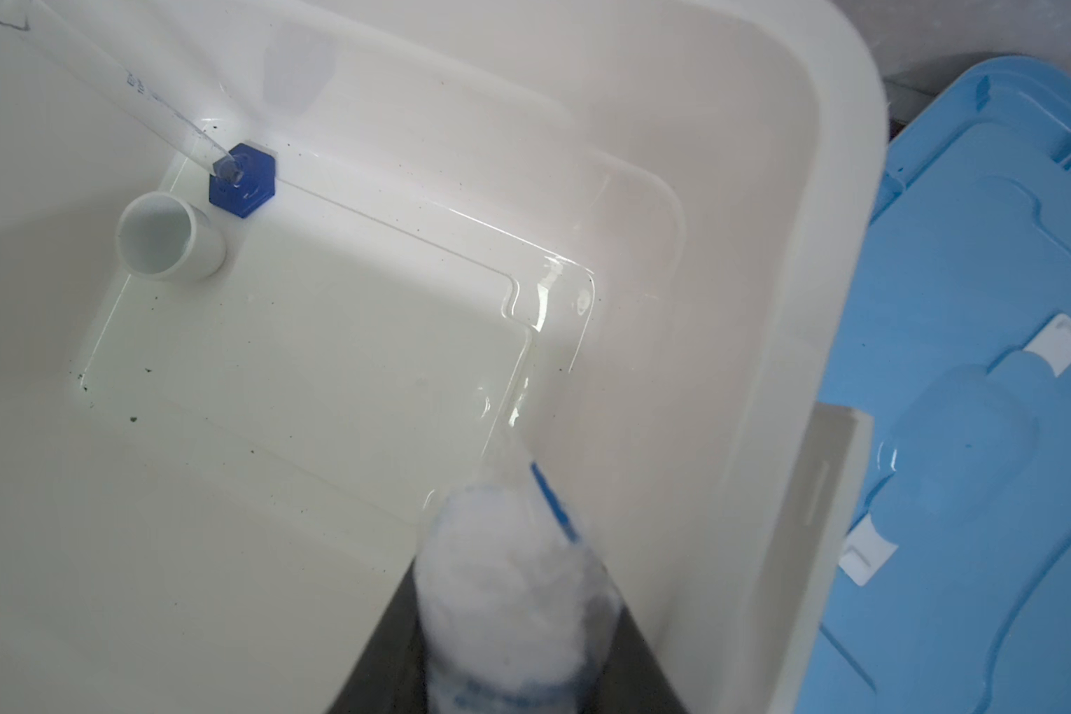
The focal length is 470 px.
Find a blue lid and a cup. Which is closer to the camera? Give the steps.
Blue lid: pixel (1023, 608), depth: about 22.3 cm
Cup: pixel (169, 241), depth: about 25.7 cm
Comparison: 22.3 < 25.7
Closer: blue lid
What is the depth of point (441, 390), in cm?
25.7
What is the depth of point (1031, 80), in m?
0.246
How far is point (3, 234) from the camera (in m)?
0.205
